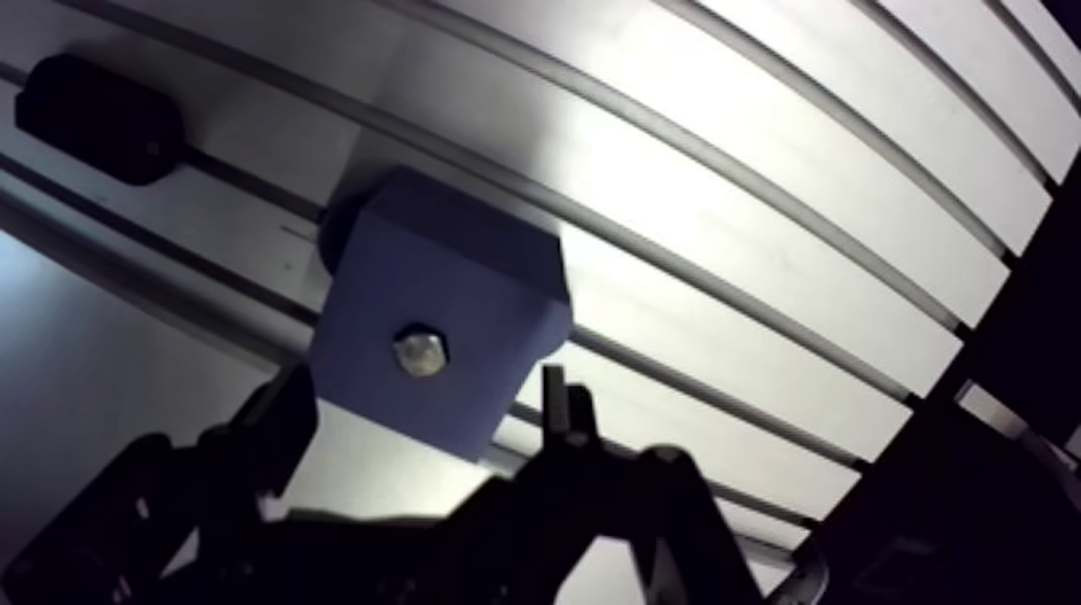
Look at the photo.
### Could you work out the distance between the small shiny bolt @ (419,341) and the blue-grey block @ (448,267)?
around 0.027 metres

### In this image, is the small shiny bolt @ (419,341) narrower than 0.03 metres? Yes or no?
yes

